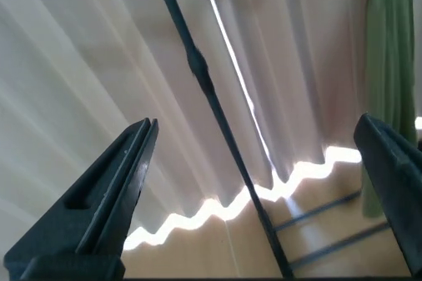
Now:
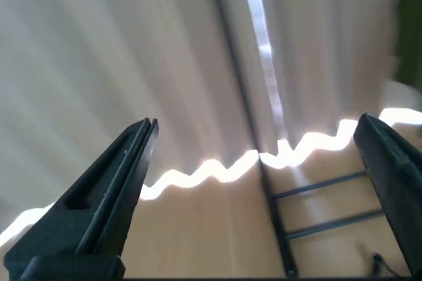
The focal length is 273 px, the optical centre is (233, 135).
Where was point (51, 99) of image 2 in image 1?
[61, 171]
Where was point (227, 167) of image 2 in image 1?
[226, 204]
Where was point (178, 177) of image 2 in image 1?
[181, 220]
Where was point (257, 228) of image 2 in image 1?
[261, 261]
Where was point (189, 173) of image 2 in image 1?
[191, 216]
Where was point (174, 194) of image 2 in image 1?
[180, 237]
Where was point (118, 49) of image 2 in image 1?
[120, 122]
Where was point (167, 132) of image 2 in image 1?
[169, 184]
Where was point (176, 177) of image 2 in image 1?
[179, 220]
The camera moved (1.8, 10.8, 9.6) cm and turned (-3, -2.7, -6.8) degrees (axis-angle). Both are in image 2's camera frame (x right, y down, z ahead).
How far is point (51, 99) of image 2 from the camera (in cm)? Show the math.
Same point in image 1: (61, 171)
Lens distortion: small
Without the rotation = (61, 171) rotated by (3, 2.7, 6.8) degrees = (77, 137)
Shift in y = 137 − 99 = 38 px
Pixels from centre = 137 − 135 = 2 px
Depth = (focal length × move down − pixels from centre × move ahead) ÷ shift = (273 × 10.8 − 2 × 9.6) ÷ 38 = (2948.4 − 19.2) ÷ 38 = 2929.2 ÷ 38 = 77.1 cm
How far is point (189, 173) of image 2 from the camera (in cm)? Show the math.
Same point in image 1: (191, 216)
Lens distortion: small
Without the rotation = (191, 216) rotated by (3, 2.7, 6.8) degrees = (196, 196)
Shift in y = 196 − 173 = 23 px
Pixels from centre = 196 − 135 = 61 px
Depth = (focal length × move down − pixels from centre × move ahead) ÷ shift = (273 × 10.8 − 61 × 9.6) ÷ 23 = (2948.4 − 585.6) ÷ 23 = 2362.8 ÷ 23 = 102.7 cm
